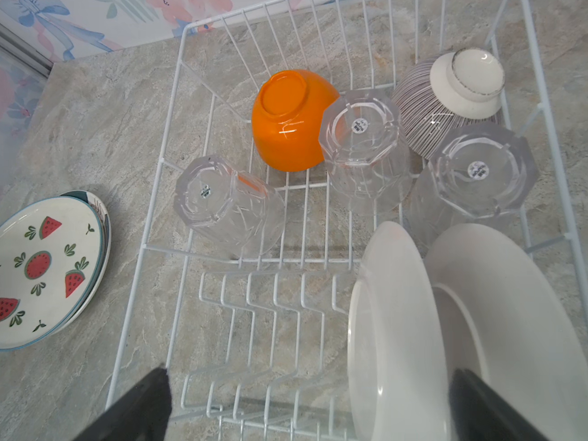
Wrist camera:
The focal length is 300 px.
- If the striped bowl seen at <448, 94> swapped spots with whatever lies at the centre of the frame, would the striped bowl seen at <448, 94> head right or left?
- Left
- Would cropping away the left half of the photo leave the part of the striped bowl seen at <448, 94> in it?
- Yes
